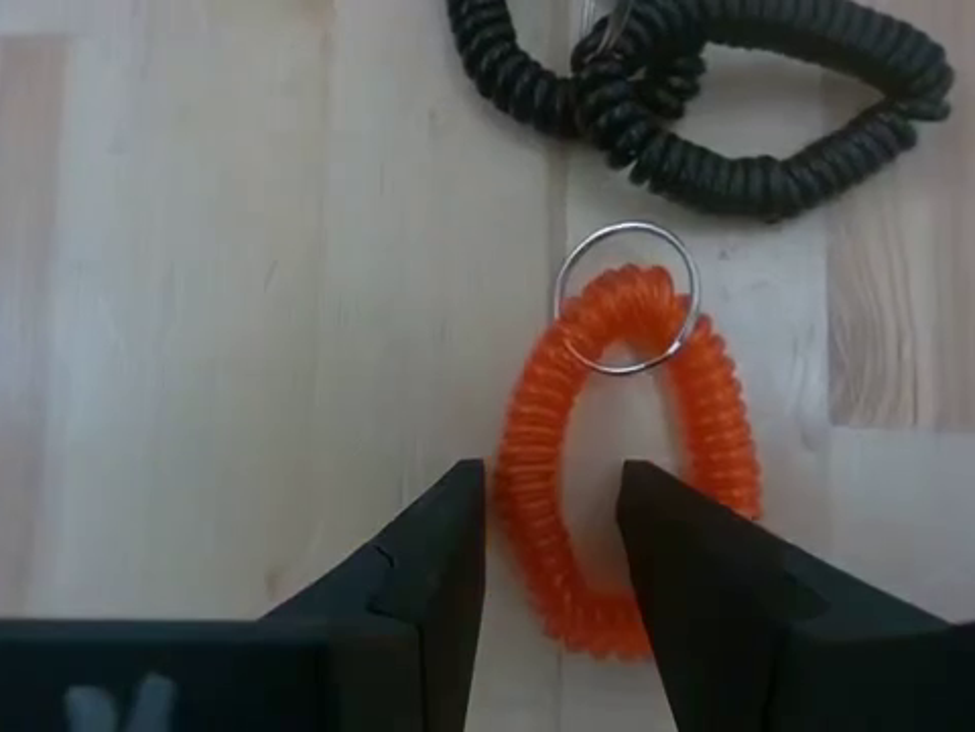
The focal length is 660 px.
How far to the side of the end effector does the orange spring keychain at (x=537, y=448) lie? -> Left: 0.4cm
How much should the hand move up or down, in its own frame, to line up with the orange spring keychain at (x=537, y=448)? -> Up: 0.7cm
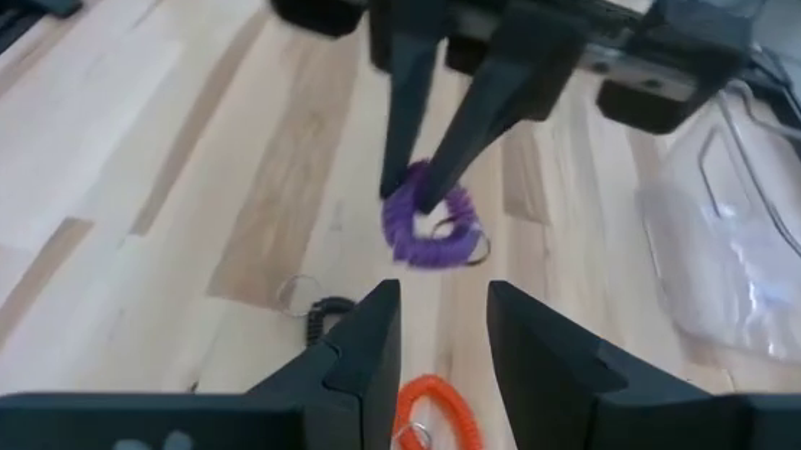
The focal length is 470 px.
How much should the hand move up or down, in its own frame, to line up with the orange keychain at (x=433, y=418)? -> Down: 13.2cm
